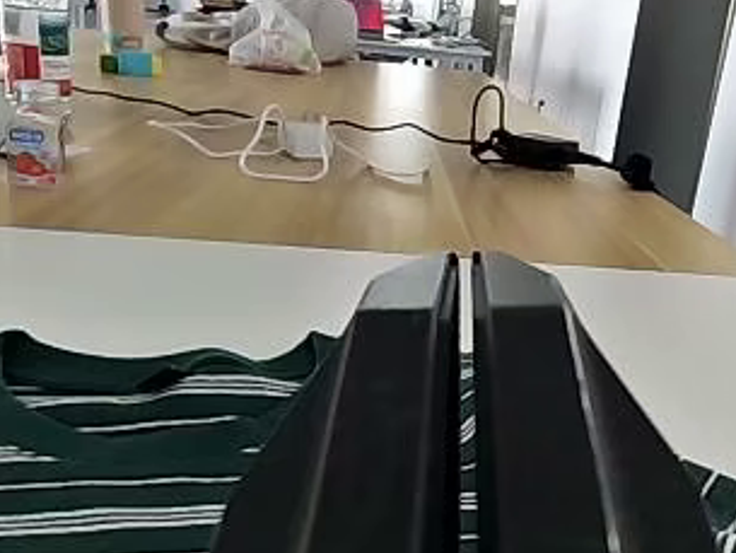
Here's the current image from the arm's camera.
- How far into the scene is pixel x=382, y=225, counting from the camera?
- 590 millimeters
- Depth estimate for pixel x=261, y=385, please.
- 329 millimeters
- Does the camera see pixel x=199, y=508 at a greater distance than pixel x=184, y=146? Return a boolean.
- false
